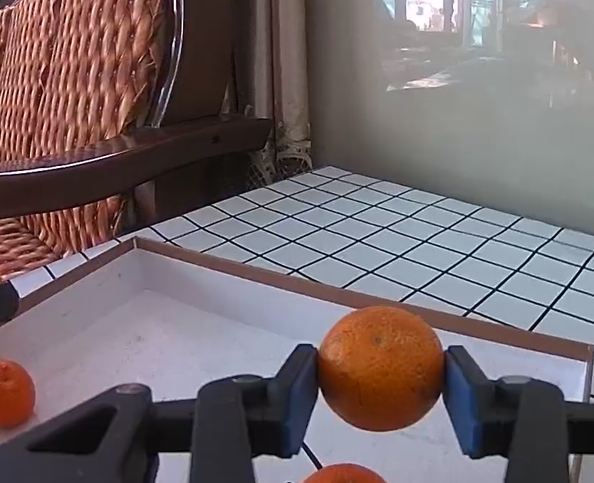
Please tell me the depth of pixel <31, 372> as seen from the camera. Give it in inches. 12.7
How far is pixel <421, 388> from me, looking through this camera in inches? 5.0
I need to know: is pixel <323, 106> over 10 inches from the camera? yes
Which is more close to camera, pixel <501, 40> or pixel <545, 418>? pixel <545, 418>
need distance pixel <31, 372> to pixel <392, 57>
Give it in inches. 21.2
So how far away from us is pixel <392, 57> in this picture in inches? 25.0
